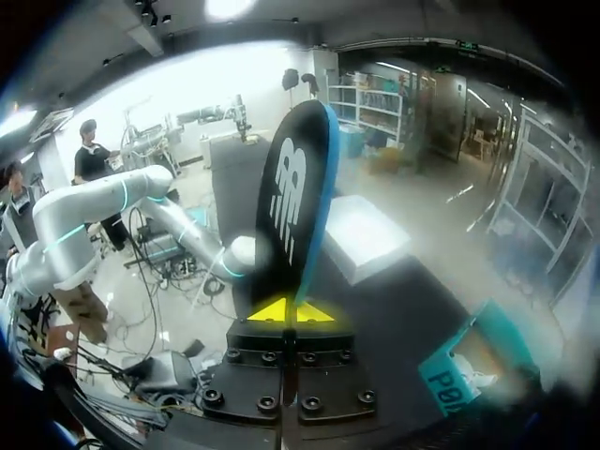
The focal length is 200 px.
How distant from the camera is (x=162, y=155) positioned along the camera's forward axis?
340.0 centimetres

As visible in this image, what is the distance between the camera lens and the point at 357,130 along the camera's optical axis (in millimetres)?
3411

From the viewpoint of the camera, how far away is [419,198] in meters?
2.48

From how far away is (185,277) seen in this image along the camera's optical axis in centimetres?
162.4

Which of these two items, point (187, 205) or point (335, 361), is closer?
point (335, 361)

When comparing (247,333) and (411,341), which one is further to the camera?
(411,341)

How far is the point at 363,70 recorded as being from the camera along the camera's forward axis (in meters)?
3.33

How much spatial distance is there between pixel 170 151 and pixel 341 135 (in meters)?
3.83

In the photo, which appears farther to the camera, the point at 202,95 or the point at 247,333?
the point at 202,95

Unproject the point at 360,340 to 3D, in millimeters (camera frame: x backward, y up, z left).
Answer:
(-482, -328, -192)

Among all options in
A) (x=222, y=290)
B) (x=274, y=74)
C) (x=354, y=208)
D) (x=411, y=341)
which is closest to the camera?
(x=411, y=341)

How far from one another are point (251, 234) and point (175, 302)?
1.18 metres

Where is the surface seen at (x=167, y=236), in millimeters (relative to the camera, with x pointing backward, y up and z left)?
(-1624, -91, 1212)

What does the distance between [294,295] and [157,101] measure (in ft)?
14.76

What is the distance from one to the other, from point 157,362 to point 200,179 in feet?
11.06

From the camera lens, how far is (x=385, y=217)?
2.496 ft

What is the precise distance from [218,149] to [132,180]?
197.3cm

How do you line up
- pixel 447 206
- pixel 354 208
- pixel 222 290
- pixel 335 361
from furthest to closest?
pixel 447 206, pixel 222 290, pixel 354 208, pixel 335 361

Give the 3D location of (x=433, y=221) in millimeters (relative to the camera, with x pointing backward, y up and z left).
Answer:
(-2052, 69, -1766)

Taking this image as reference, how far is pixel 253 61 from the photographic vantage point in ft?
10.01

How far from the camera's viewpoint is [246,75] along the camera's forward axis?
3.20 meters

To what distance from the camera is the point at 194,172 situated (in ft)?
12.42

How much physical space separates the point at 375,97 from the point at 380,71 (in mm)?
1002
